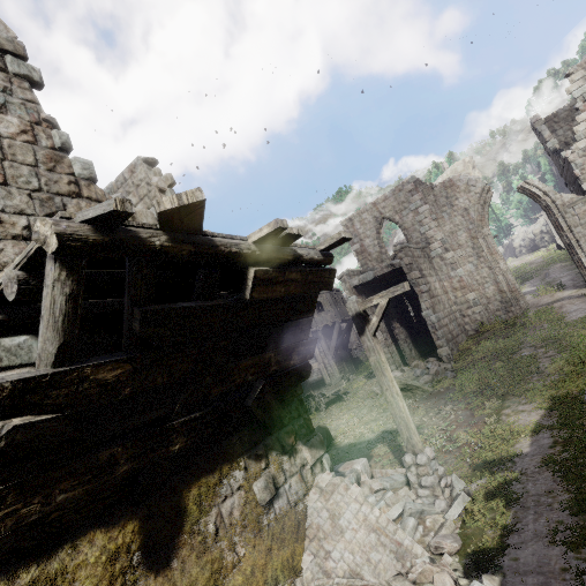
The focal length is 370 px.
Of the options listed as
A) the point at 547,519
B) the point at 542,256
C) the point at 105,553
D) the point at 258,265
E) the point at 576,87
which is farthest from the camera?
the point at 542,256

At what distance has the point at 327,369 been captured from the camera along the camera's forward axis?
3112 cm

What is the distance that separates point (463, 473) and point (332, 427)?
9.83m

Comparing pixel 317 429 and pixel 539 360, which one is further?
pixel 317 429

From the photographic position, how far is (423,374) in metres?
17.4

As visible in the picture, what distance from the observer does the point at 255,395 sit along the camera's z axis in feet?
19.2

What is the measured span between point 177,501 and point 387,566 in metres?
3.87

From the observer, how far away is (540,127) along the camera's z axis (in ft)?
77.2

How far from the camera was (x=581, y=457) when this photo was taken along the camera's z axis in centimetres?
737

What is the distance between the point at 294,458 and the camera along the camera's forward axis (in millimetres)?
7012

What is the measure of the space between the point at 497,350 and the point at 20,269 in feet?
60.1

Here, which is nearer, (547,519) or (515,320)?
(547,519)

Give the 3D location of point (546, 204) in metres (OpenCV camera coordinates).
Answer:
(14.06, -4.90, 20.64)

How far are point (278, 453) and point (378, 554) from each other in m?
2.34

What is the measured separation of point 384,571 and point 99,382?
224 inches

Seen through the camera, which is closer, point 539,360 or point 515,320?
point 539,360

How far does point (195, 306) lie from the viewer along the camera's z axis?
4.44 meters

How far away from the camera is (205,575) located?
478 cm

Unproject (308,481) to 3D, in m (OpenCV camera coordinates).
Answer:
(0.29, 3.59, 7.07)

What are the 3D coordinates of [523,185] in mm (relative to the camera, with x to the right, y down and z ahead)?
(13010, -6096, 20991)

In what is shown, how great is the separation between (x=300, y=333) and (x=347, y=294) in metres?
14.2

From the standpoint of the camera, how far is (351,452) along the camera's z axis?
13.5 metres

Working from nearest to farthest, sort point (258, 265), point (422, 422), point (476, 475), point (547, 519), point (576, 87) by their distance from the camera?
point (258, 265) < point (547, 519) < point (476, 475) < point (422, 422) < point (576, 87)
